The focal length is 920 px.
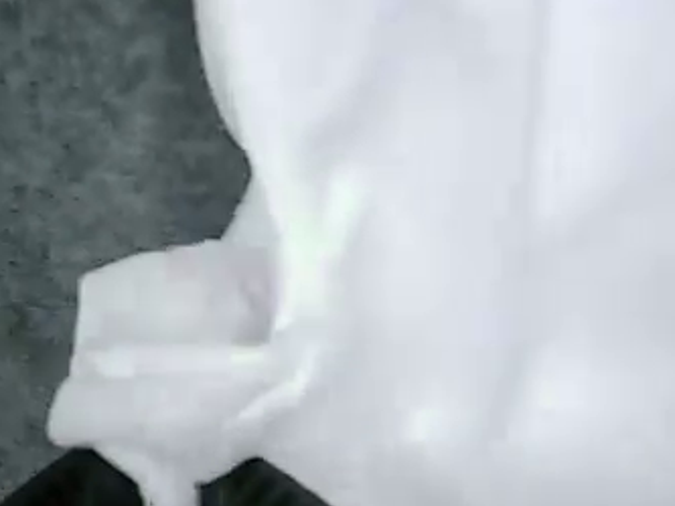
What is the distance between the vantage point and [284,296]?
0.438 ft

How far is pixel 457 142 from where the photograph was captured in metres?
0.127

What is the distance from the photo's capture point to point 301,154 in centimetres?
12.7

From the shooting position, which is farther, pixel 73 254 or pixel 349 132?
pixel 73 254

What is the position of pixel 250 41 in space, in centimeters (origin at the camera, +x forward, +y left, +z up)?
(12.2, 1.1, 2.7)

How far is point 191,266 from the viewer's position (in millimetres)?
138

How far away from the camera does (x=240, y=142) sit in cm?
13.1

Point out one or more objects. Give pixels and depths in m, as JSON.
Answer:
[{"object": "white shirt", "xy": [554, 162], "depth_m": 0.128}]

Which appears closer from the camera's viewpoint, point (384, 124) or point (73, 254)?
point (384, 124)

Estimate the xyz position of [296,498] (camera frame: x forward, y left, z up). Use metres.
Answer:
(0.116, 0.005, -0.032)

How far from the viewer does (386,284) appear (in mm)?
133

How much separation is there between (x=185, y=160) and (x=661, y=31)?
0.065 metres

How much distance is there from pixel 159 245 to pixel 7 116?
30 mm

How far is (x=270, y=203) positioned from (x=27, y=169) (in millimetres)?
42

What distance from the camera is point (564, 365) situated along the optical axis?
13.9cm

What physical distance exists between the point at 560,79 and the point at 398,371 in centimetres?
4.6

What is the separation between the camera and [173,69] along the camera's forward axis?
0.133 m
